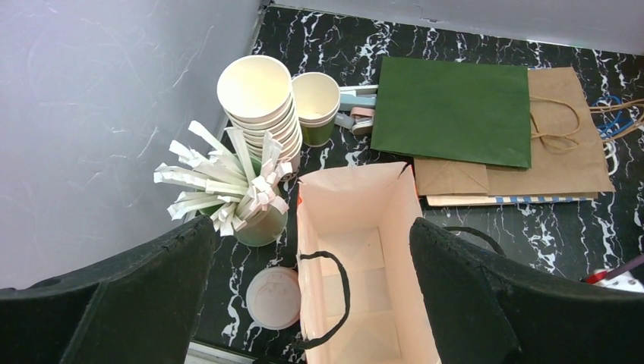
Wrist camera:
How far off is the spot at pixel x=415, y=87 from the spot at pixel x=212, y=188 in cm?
42.8 centimeters
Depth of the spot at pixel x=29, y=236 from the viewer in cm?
32.8 centimeters
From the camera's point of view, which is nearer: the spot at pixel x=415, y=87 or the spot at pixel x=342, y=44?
The spot at pixel x=415, y=87
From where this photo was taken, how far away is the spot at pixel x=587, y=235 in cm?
54.8 centimeters
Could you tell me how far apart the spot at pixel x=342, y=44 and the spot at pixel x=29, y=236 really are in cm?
62.7 centimeters
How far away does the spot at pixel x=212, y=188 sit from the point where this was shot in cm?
38.5 centimeters
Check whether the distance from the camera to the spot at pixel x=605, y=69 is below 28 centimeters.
No
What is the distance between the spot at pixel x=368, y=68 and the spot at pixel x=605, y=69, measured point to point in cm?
47.9 centimeters
